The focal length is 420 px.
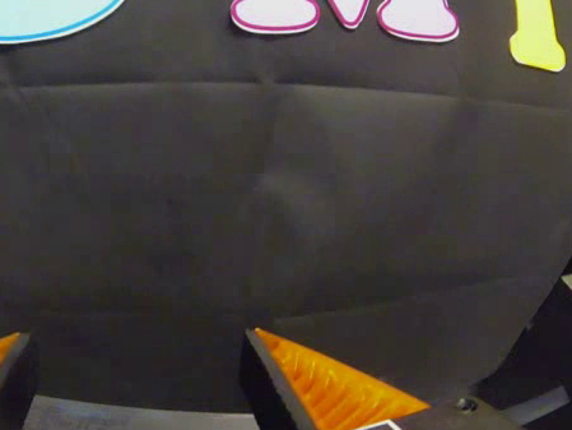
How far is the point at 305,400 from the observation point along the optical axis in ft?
0.369

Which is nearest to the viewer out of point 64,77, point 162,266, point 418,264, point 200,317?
point 64,77

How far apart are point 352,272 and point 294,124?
283 millimetres

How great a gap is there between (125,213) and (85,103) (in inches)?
6.89

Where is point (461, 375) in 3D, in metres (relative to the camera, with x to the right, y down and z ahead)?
(0.480, 0.452, 0.915)

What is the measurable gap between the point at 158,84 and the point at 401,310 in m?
0.593

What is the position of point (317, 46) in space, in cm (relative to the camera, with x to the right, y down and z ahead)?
(5.5, -24.4, 50.6)

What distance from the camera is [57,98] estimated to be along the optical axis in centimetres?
43.6

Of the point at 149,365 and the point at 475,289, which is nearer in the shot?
the point at 149,365

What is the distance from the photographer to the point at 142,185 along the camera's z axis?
0.514 m

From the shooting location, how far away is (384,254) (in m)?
0.666

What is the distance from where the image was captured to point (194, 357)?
2.153 ft

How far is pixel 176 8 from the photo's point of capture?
0.435m

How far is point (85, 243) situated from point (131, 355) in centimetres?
24.8

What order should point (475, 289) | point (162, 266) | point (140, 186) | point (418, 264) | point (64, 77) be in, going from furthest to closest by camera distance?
1. point (475, 289)
2. point (418, 264)
3. point (162, 266)
4. point (140, 186)
5. point (64, 77)

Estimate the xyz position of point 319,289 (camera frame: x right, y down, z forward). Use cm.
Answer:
(5.7, 13.2, 65.7)

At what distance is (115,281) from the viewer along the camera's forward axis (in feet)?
1.837

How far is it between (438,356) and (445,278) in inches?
9.59

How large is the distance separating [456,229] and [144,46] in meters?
0.590

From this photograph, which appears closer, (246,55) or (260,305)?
(246,55)

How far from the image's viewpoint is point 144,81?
46.1 centimetres

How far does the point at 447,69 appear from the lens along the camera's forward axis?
572 millimetres
